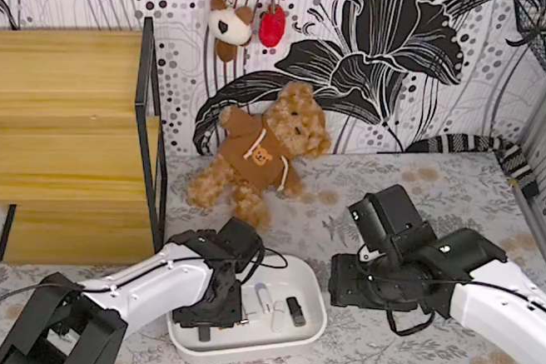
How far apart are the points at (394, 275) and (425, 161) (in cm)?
67.4
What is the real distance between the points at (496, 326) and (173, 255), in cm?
33.5
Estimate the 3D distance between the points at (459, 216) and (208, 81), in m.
0.54
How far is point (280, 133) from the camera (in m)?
1.12
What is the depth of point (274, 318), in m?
1.00
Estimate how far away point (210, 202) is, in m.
1.10
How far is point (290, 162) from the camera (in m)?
1.15
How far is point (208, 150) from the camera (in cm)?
126.1
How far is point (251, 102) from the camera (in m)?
1.19
